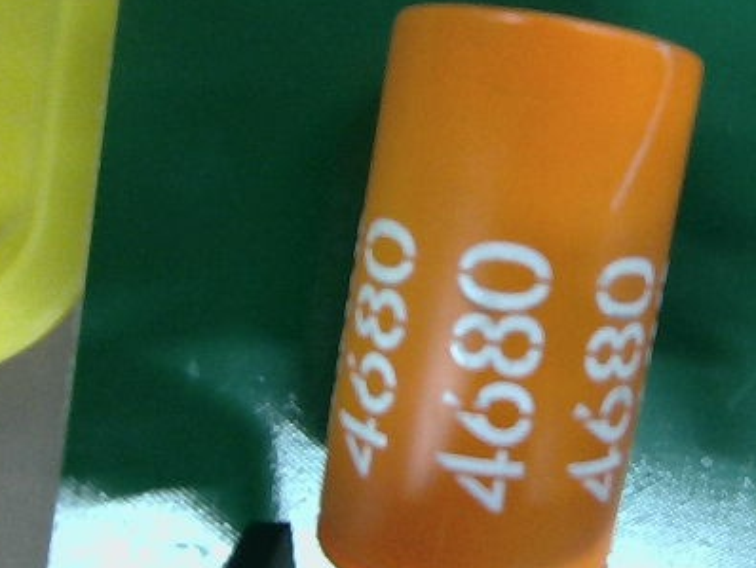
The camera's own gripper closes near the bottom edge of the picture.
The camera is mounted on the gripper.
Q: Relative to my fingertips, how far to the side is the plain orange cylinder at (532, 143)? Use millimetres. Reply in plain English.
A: 7 mm to the left to line up with the plain orange cylinder at (532, 143).
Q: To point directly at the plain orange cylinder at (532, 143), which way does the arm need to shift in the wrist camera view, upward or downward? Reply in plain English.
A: Up in the wrist-cam view.
